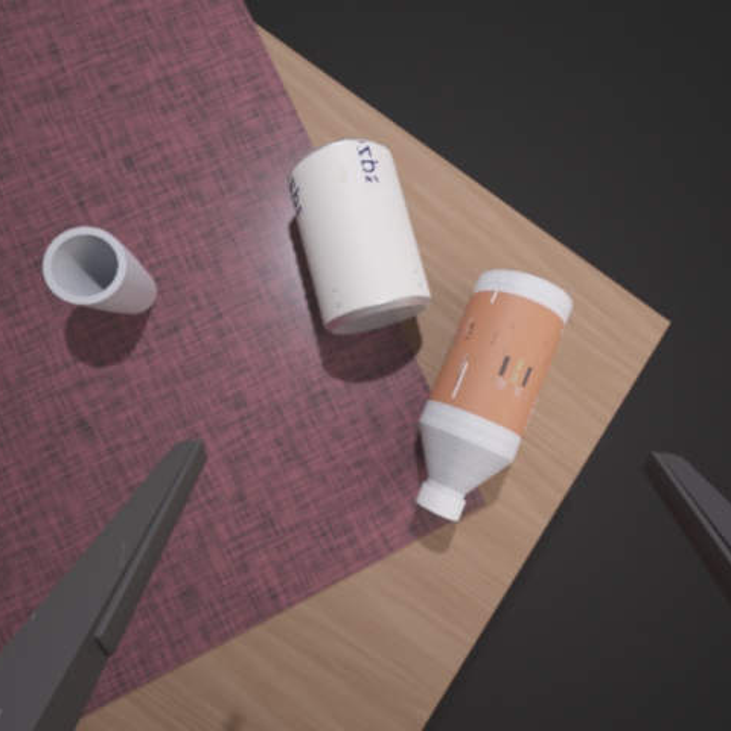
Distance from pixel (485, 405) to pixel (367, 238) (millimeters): 124
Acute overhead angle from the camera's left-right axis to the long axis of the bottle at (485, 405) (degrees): 66
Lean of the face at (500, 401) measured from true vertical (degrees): 88
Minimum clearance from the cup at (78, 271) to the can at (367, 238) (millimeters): 106
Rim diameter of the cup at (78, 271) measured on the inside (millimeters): 38
